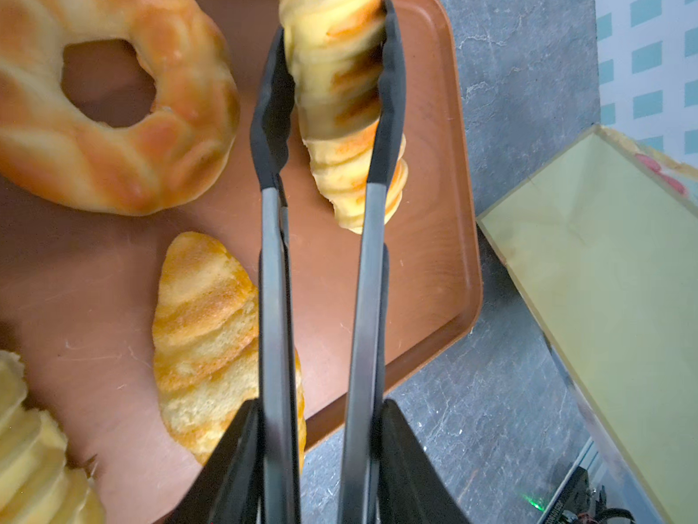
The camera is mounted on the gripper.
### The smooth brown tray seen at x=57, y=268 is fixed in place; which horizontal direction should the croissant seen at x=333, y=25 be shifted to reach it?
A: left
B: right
A

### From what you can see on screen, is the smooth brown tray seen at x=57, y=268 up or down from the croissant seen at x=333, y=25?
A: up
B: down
B

